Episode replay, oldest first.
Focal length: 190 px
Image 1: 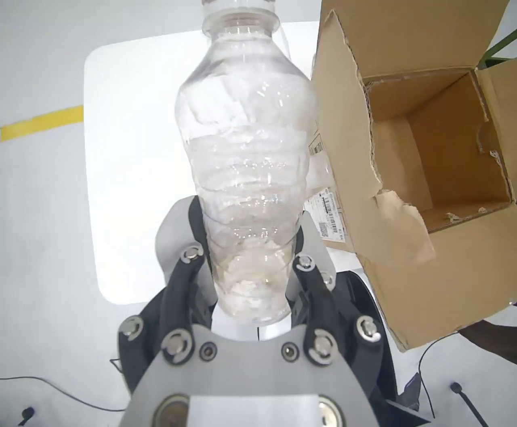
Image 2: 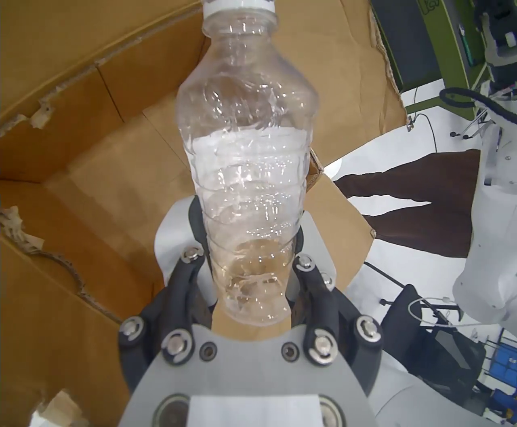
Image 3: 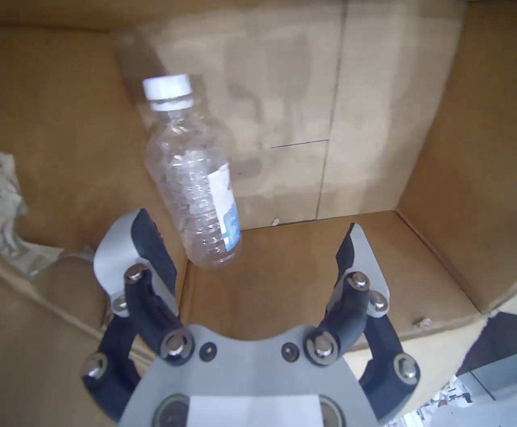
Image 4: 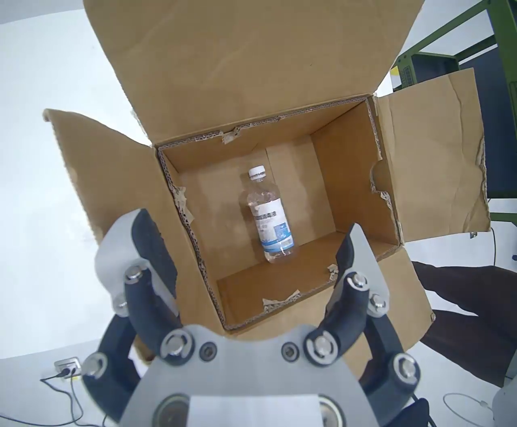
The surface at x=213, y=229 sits 379 millimetres from the camera.
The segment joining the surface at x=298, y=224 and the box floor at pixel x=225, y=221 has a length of 155 millimetres.
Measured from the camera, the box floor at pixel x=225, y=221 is 385 millimetres away.
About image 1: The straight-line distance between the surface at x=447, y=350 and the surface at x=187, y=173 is 1208 millimetres.
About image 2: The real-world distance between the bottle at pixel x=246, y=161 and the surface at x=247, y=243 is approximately 42 millimetres.
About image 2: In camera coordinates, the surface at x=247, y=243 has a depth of 102 millimetres.
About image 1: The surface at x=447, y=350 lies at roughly 723 millimetres from the camera.
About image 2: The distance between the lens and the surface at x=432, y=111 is 1881 millimetres.
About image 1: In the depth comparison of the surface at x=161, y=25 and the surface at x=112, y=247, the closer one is the surface at x=112, y=247.
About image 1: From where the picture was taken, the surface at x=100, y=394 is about 918 millimetres away.
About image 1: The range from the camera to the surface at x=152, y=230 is 398 millimetres.
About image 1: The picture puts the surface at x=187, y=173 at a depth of 407 millimetres.
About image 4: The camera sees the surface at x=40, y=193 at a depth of 299 millimetres.
